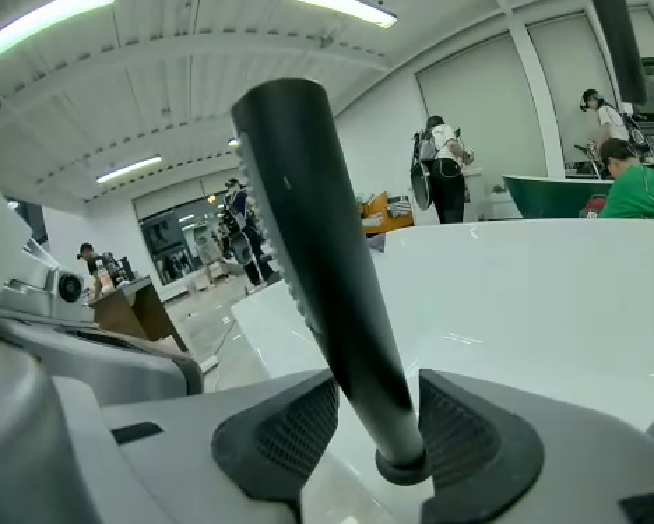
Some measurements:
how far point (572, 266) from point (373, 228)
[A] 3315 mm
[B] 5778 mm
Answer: A
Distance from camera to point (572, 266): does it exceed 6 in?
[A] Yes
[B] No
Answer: A
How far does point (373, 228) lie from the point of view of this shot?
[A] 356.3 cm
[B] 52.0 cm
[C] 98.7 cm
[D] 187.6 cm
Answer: A
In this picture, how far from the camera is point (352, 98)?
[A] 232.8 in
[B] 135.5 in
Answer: B
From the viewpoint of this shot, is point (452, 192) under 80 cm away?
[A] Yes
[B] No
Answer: B
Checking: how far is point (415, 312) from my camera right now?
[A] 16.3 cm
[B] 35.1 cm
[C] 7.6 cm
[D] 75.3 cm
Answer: D
